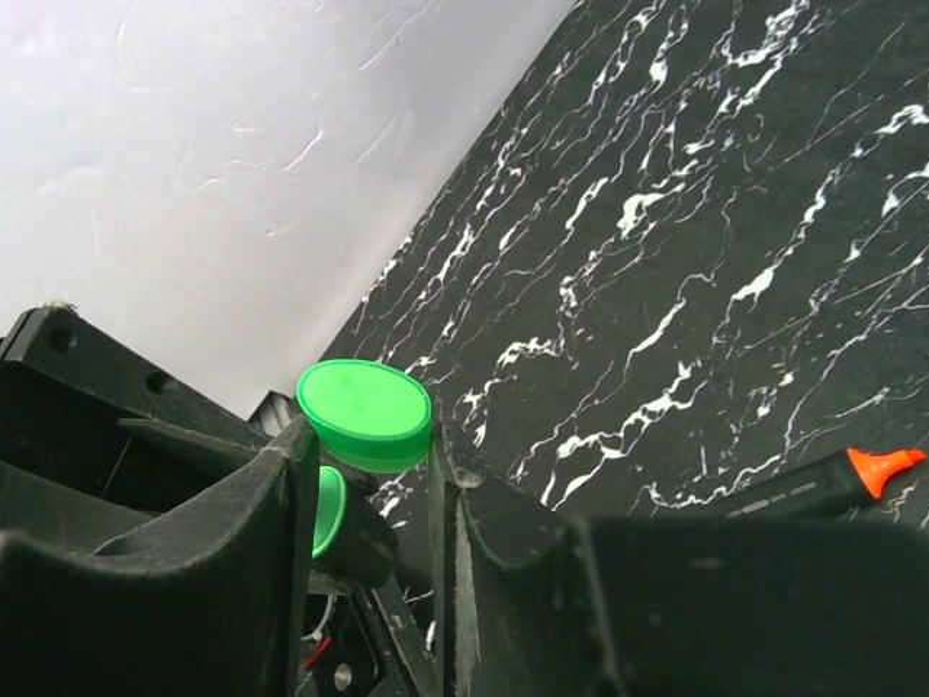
If the image is turned a quarter turn clockwise, does the green cap at (365, 402) end up lower or higher than the orange cap at (877, 468)?
higher
To make 'the green cap at (365, 402) is ___ the camera than the orange cap at (877, 468)' true, which would you put in the blank, farther from or closer to?
closer to
A person facing the same way as the camera: which side of the green cap at (365, 402) is the orange cap at (877, 468) on for them, left or right?
right
A robot must accept the correct claim about distance to the camera. Which does it accept: the orange cap at (877, 468) is nearer or the green cap at (365, 402) is nearer?
the green cap is nearer
